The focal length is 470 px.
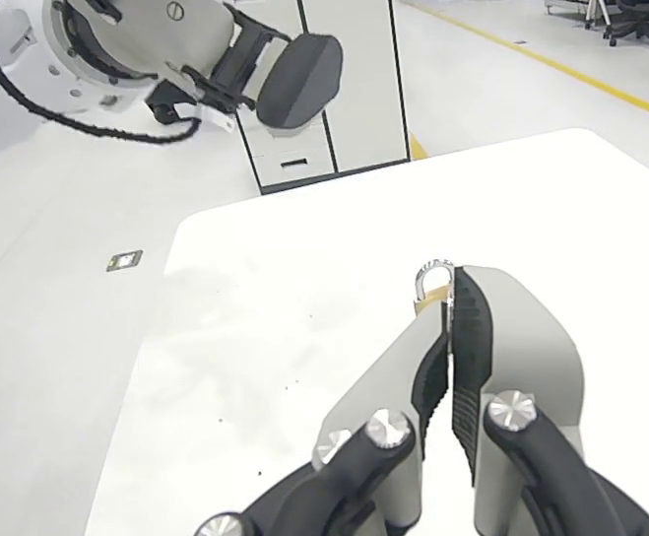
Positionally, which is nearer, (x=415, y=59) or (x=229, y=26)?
(x=229, y=26)

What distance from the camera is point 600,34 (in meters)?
4.26

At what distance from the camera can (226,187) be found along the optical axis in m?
2.92

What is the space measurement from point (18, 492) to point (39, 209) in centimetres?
241.3

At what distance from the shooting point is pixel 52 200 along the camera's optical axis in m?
3.48

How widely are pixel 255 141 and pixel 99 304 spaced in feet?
3.57

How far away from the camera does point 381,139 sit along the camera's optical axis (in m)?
2.41

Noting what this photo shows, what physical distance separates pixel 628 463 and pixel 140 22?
1.194 feet

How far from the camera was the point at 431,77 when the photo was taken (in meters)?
4.00

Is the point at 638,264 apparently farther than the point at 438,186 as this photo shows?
No

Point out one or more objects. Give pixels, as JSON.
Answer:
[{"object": "padlock", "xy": [428, 294]}]

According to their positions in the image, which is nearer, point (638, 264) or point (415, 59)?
point (638, 264)

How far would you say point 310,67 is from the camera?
0.839 feet

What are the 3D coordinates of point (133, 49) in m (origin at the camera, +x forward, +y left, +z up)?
(0.270, 0.097, 0.114)

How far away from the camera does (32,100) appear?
318mm

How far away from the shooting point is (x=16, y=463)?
1.55 m

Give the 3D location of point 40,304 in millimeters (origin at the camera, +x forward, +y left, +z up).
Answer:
(2348, 1263, -167)

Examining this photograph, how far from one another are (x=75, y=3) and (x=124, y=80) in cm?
4.9
